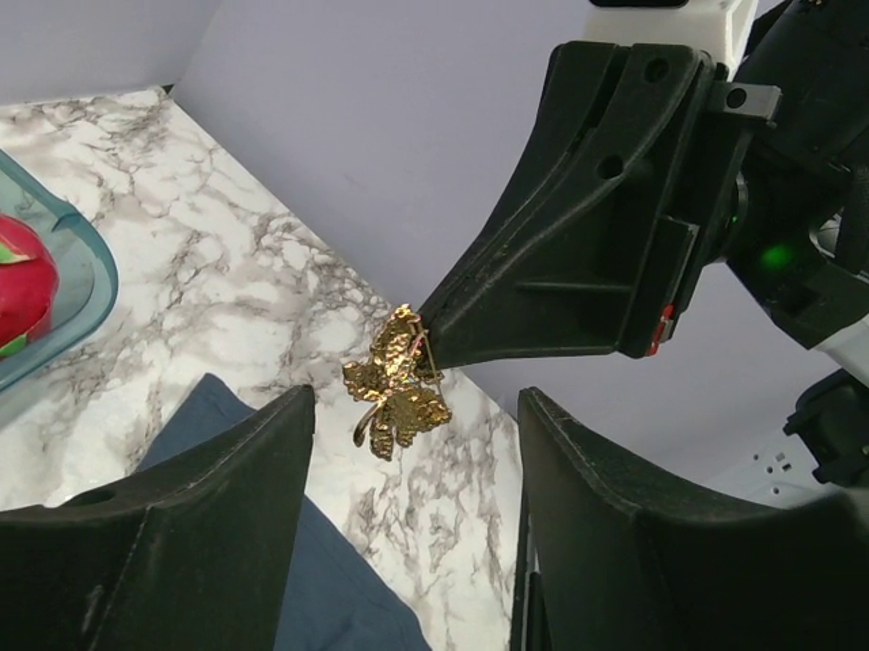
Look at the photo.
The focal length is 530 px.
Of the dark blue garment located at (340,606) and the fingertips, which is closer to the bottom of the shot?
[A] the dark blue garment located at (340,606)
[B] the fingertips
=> A
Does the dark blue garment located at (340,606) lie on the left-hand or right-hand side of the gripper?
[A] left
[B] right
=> A
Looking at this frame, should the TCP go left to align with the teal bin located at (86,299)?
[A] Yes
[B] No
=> A
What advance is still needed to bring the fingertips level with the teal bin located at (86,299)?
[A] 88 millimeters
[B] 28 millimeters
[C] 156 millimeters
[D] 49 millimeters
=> C
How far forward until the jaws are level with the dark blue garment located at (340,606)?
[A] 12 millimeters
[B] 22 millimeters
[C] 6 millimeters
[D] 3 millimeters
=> B
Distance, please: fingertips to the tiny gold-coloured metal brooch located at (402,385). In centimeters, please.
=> 0.7 centimeters.
